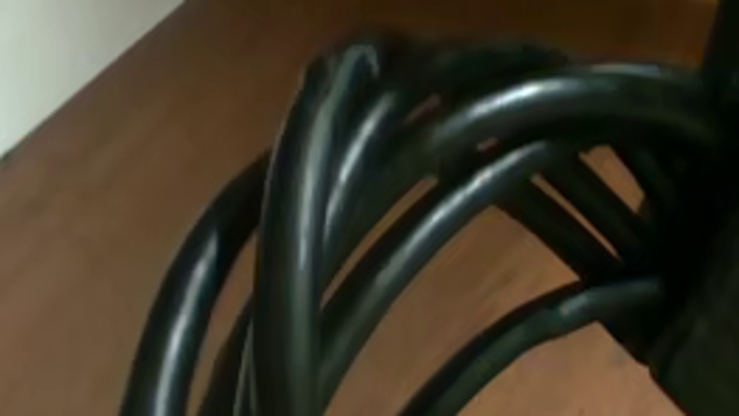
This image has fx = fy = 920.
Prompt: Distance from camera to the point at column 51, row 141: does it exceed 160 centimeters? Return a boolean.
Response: false

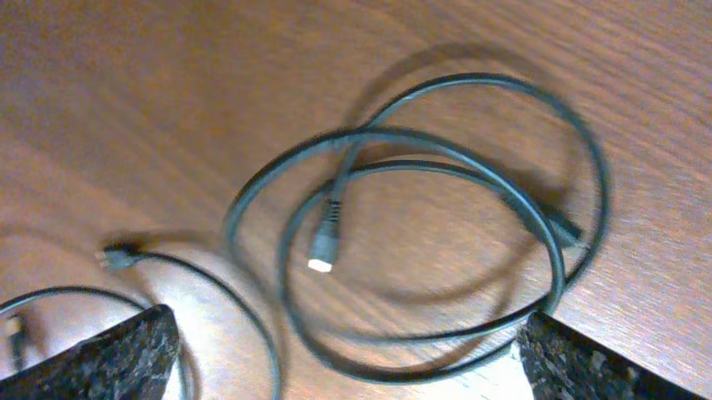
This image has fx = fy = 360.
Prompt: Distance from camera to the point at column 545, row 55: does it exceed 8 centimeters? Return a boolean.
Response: true

